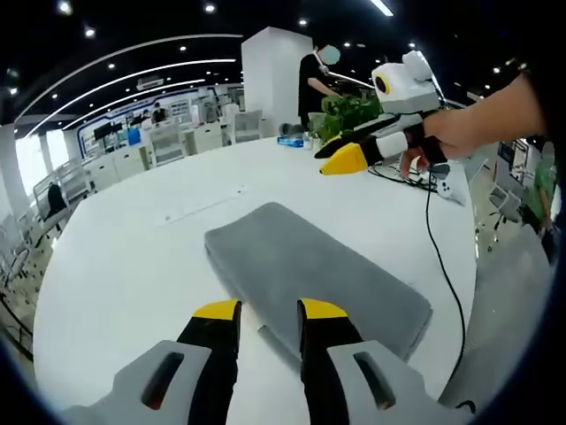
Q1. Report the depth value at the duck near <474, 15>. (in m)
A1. The camera can't see the duck from here.

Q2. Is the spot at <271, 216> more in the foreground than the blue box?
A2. Yes

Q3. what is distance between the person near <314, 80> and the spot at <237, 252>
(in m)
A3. 1.594 metres

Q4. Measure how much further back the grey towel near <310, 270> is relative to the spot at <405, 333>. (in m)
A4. 0.125 metres

